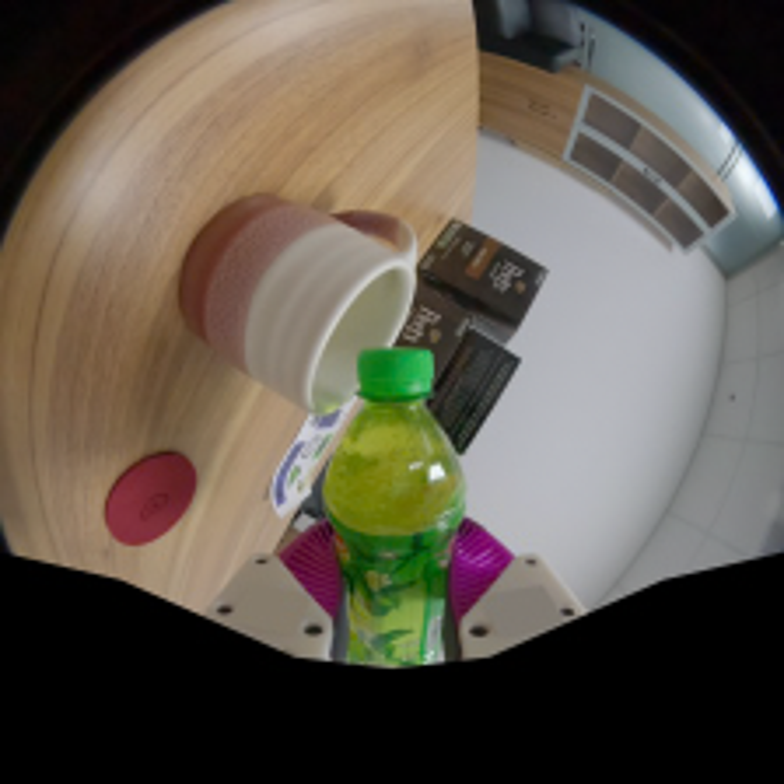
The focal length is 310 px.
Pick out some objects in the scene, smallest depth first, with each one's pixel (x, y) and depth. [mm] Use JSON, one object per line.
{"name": "pink and white mug", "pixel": [285, 292], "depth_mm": 89}
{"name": "black coffee box", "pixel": [481, 369], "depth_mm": 328}
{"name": "black coffee box", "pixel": [435, 323], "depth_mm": 338}
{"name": "black coffee box", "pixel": [467, 264], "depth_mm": 345}

